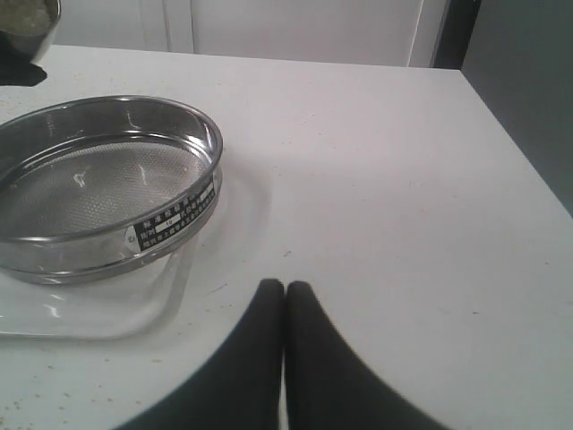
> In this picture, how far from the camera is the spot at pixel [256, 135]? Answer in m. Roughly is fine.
Around 0.50 m
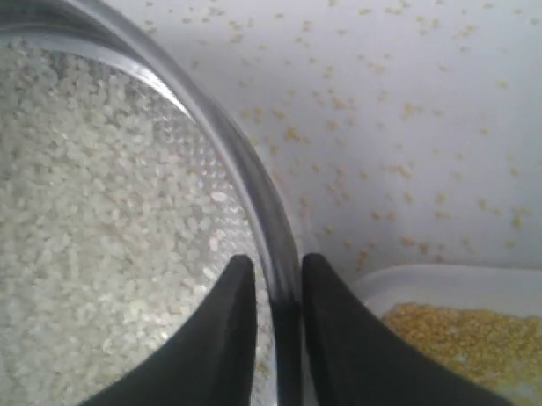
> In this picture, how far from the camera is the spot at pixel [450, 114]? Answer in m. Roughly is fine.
Around 0.13 m
